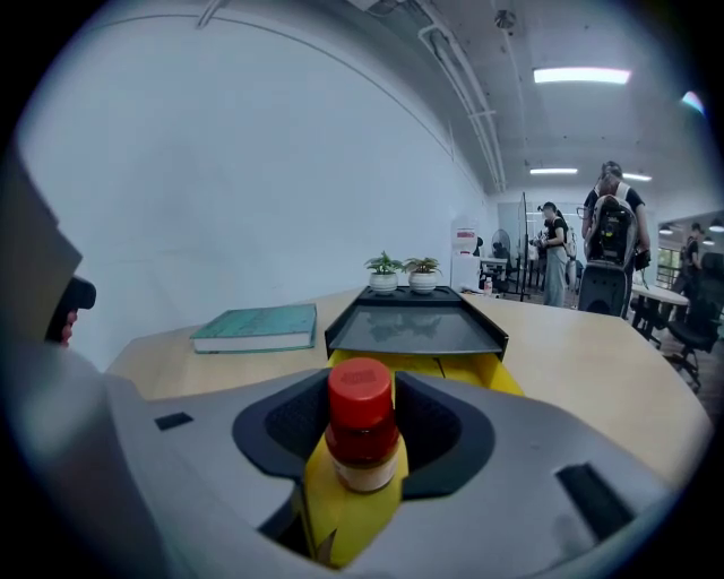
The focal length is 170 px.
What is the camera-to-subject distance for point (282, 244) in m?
0.574

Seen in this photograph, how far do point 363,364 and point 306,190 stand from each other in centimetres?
70.6

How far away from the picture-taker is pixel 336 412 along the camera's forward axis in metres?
0.081

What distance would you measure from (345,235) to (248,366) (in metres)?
0.660

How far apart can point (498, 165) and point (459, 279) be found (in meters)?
3.294

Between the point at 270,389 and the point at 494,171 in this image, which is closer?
the point at 270,389

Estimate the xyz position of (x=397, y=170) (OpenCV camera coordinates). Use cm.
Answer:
(23.6, -78.7, 101.3)

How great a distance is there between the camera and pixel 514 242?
3572 mm

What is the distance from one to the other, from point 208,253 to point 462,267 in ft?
7.142

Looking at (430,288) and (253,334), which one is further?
(430,288)

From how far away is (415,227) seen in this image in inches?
48.10

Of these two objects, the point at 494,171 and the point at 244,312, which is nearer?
the point at 244,312

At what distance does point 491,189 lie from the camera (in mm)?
3645

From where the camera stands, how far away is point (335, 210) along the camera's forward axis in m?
0.720

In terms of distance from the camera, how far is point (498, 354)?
157mm

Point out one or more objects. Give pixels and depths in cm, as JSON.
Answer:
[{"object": "small bottle", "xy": [360, 402], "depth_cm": 7.7}]

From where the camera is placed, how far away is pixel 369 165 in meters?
0.834

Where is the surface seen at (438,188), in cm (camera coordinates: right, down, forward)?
(76.7, -99.4, 150.7)
